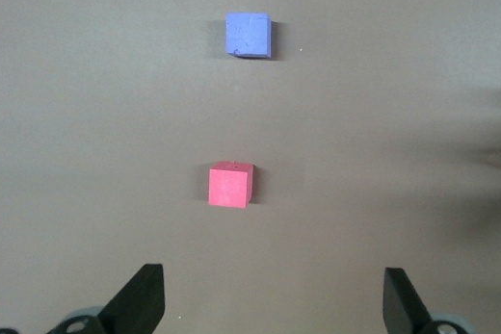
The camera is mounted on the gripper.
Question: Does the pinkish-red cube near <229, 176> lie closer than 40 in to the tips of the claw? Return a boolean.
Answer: True

